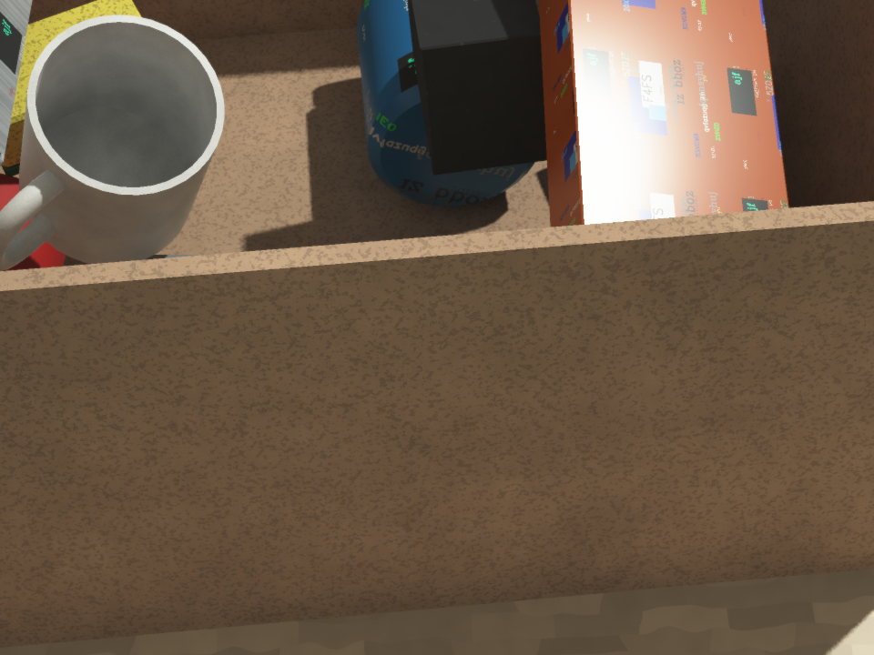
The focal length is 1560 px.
<question>Distance from the mug near [113, 133] to the spot at [865, 511]?</question>
<answer>roughly 14.0 in</answer>
<question>How far away does the box near [479, 82] sit from the point where this was shot?</question>
<answer>26.3 in, roughly.</answer>
<question>Guess how far the mug near [113, 133] is from the lens.</question>
<answer>Looks like 26.7 in.</answer>
<question>What's the distance to the spot at [865, 511] from the camera position?</question>
<answer>Estimated at 25.3 in.</answer>
<question>Find the real distance, not the image one, between the spot at [308, 236] and the box near [479, 82].</question>
<answer>Just about 6.9 in.</answer>
<question>nearer the camera? the spot at [308, 236] or the spot at [94, 388]</question>
<answer>The spot at [94, 388], it seems.</answer>
<question>How much distance lies between the spot at [426, 574] and the spot at [206, 500], point to point?</question>
<answer>It comes to 4.2 in.</answer>
